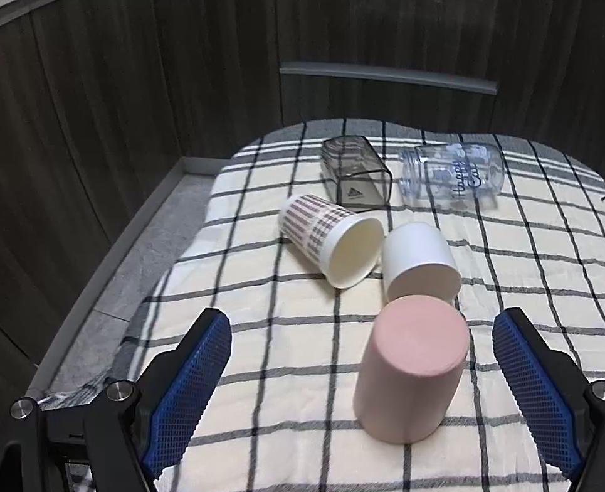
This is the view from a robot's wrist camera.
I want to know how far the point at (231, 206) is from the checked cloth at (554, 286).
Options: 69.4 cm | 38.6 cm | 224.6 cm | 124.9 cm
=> 38.6 cm
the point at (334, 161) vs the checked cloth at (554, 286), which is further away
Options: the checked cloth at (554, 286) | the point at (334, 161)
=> the point at (334, 161)
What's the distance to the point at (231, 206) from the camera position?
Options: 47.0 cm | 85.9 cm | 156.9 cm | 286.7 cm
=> 47.0 cm
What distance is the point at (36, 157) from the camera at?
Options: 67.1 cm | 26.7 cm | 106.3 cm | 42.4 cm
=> 67.1 cm
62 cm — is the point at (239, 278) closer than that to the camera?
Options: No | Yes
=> Yes
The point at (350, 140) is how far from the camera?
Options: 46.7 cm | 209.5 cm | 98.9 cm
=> 46.7 cm
